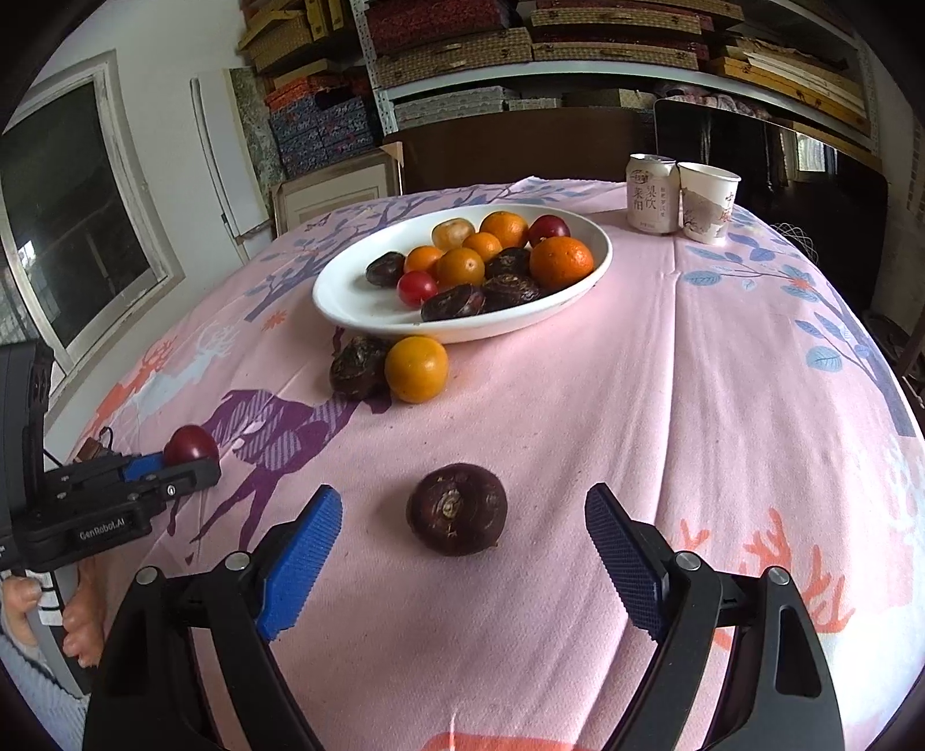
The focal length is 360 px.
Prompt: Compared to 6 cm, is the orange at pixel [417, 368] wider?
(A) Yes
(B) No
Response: B

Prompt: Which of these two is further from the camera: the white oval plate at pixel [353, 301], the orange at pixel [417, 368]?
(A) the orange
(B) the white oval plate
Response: B

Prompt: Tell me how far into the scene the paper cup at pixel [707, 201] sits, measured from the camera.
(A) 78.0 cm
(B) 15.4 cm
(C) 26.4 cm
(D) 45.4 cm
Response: C

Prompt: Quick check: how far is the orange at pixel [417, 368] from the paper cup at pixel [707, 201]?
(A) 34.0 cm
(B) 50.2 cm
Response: A

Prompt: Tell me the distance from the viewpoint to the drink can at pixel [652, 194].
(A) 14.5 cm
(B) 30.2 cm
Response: B

